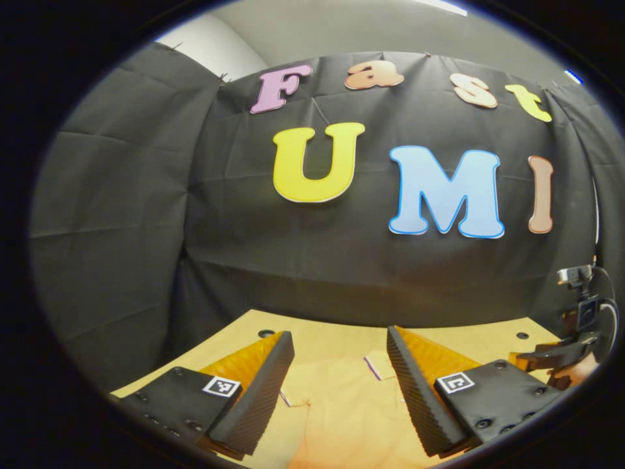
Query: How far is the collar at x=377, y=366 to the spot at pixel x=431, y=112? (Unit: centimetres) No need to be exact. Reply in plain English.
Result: The distance of the collar at x=377, y=366 from the spot at pixel x=431, y=112 is about 98 cm.
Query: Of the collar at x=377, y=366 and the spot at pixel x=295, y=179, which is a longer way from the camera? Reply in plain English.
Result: Between the collar at x=377, y=366 and the spot at pixel x=295, y=179, the more distant from the lens is the spot at pixel x=295, y=179.
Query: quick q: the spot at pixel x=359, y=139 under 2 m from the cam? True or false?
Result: True
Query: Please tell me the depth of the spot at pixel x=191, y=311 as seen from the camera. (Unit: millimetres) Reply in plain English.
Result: From where the picture was taken, the spot at pixel x=191, y=311 is about 925 mm away.
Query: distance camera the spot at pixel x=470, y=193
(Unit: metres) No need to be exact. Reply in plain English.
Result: The spot at pixel x=470, y=193 lies at roughly 0.52 m from the camera.
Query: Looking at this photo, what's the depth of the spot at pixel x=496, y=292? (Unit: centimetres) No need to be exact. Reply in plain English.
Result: From the viewpoint of this photo, the spot at pixel x=496, y=292 is 50 cm away.
